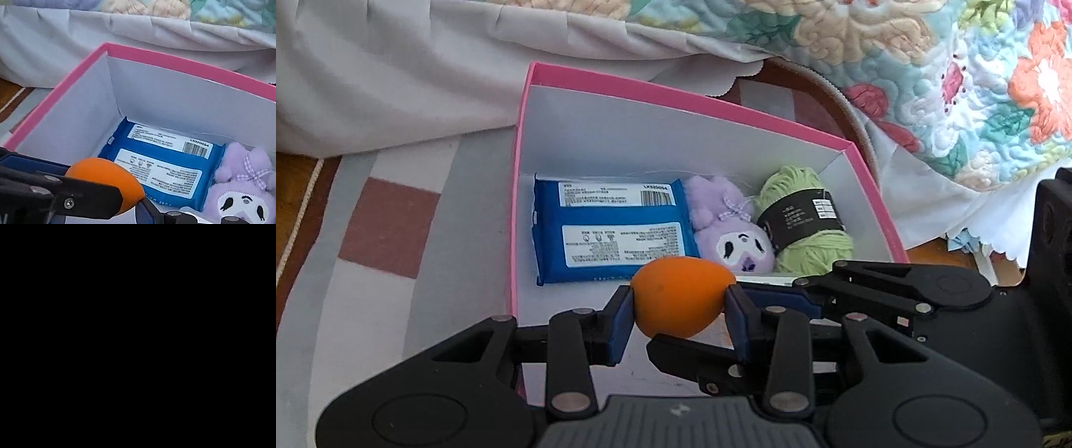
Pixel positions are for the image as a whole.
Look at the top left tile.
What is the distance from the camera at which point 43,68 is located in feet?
1.142

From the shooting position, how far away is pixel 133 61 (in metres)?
0.251

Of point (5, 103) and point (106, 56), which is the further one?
point (5, 103)

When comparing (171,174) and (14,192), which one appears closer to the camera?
(14,192)

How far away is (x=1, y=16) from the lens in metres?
0.316

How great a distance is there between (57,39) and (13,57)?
3.30 inches

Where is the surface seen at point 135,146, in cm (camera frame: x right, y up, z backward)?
(-0.2, -3.6, -27.1)

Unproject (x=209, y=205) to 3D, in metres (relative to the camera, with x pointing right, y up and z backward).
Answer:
(0.064, -0.078, -0.211)

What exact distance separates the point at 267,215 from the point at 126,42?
9.71 inches

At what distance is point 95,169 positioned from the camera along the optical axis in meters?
0.130

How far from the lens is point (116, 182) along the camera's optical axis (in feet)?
0.419

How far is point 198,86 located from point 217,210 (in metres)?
0.110

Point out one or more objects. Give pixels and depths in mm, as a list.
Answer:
- pink-rimmed white cardboard box (188, 97): 249 mm

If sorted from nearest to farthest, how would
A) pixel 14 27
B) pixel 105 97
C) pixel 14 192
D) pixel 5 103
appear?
pixel 14 192 → pixel 105 97 → pixel 14 27 → pixel 5 103

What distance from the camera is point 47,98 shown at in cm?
20.1

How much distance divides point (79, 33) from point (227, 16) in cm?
17.7

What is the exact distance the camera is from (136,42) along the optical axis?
0.315 m

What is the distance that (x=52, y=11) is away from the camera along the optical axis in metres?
0.304
